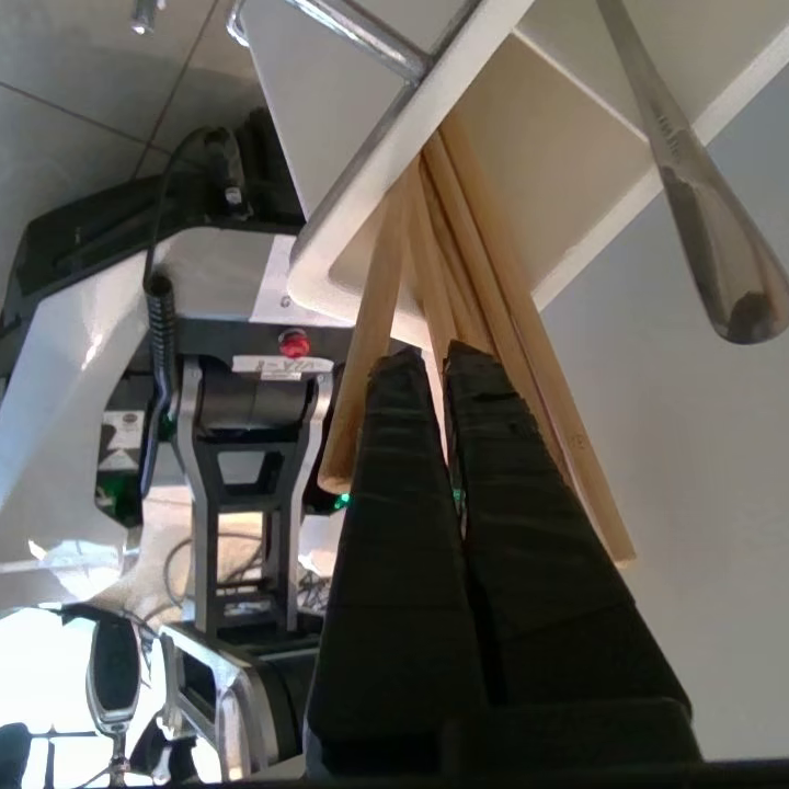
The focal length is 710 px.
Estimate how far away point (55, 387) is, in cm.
63.9
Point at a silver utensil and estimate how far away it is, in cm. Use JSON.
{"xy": [739, 275], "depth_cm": 16.4}
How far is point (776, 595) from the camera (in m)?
0.168
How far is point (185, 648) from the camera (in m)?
0.705
